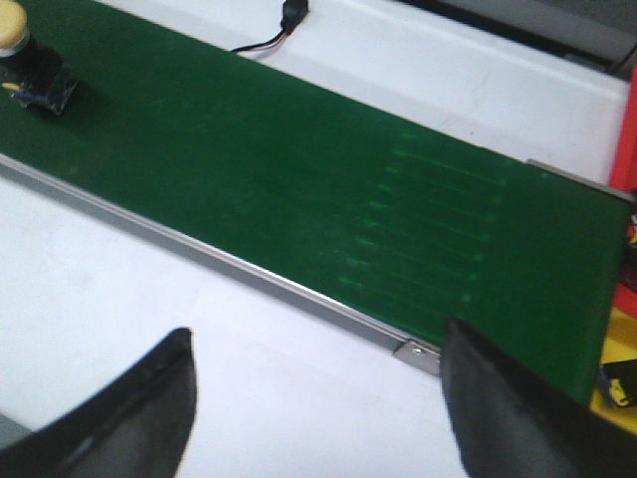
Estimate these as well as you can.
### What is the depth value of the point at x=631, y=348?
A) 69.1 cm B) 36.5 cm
B

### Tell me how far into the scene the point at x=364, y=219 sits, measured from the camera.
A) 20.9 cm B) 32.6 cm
B

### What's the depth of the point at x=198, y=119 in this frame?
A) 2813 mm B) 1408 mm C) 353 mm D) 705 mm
C

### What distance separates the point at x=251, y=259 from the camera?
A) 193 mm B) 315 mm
B

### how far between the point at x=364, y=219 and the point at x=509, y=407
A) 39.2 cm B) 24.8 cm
B

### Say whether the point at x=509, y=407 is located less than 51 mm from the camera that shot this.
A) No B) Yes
A

